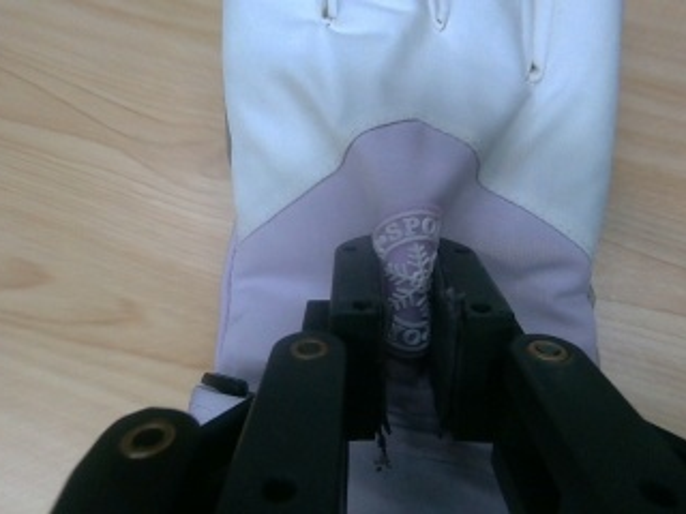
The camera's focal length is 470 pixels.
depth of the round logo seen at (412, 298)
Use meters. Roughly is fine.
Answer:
about 0.09 meters
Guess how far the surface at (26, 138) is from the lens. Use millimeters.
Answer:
about 177 millimeters
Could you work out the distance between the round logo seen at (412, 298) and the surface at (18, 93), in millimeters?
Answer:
about 184 millimeters
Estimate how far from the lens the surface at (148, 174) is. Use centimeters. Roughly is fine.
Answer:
about 17 centimeters
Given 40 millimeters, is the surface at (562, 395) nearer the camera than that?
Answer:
no
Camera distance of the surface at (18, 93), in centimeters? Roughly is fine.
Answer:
about 18 centimeters
